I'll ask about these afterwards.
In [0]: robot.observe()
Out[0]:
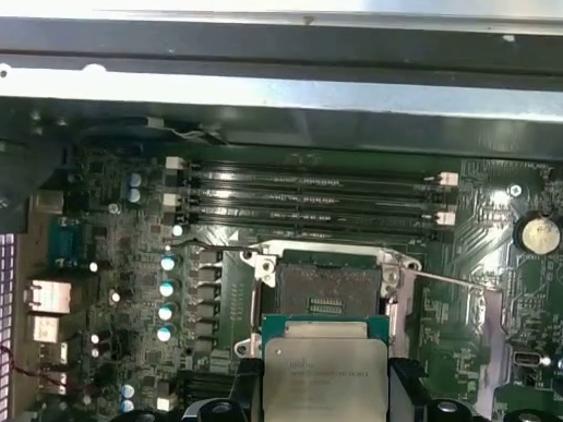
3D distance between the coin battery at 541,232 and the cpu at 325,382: 15 centimetres
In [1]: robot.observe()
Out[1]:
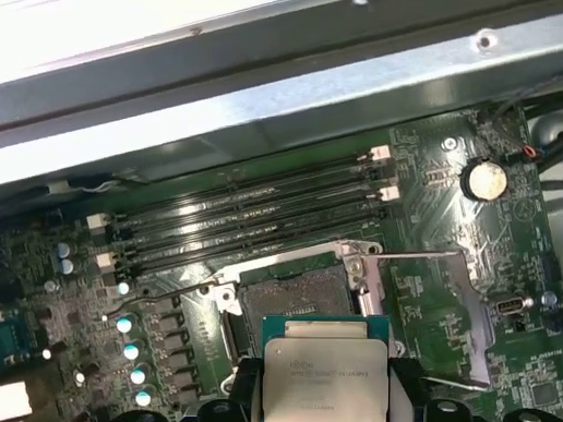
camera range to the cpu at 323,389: 15 centimetres
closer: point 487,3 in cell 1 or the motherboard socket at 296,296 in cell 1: point 487,3 in cell 1
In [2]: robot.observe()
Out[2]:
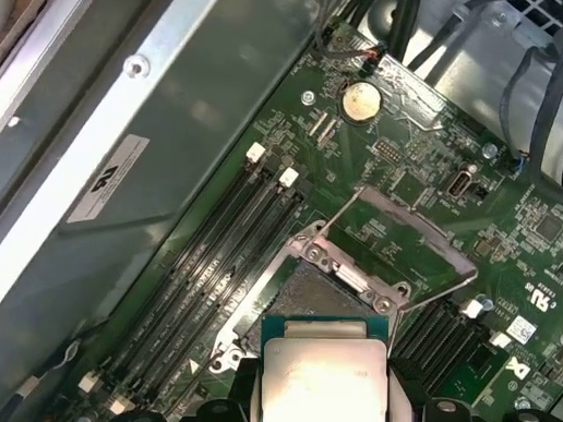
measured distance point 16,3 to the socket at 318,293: 24 centimetres
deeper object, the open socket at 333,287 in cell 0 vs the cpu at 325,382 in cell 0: the open socket
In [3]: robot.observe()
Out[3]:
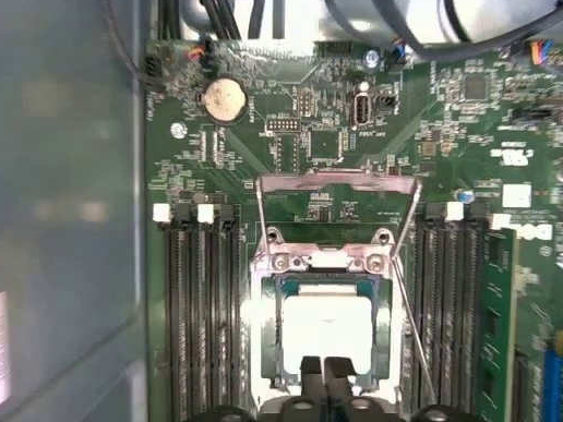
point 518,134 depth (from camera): 21 centimetres
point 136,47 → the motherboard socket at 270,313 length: 15 centimetres
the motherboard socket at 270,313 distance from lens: 22 centimetres
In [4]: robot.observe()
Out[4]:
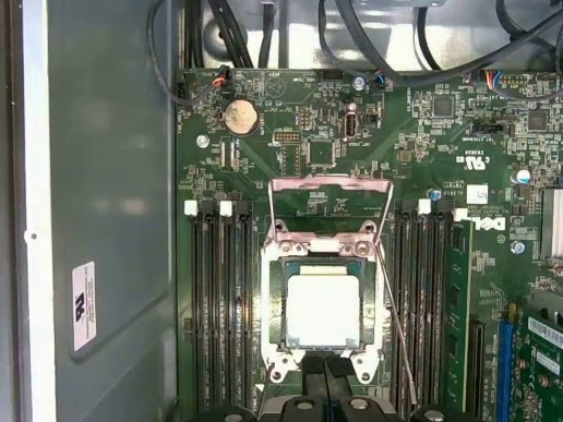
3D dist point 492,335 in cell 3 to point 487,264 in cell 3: 3 centimetres
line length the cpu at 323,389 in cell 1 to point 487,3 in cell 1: 12 centimetres
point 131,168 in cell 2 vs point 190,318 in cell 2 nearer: point 131,168 in cell 2
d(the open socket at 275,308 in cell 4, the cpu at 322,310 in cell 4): 3 centimetres
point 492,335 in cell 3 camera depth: 20 centimetres
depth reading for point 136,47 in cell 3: 21 centimetres
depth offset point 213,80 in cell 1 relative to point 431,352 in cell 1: -15 centimetres
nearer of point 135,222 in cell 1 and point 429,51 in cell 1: point 429,51 in cell 1
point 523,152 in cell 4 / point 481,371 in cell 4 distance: 14 centimetres
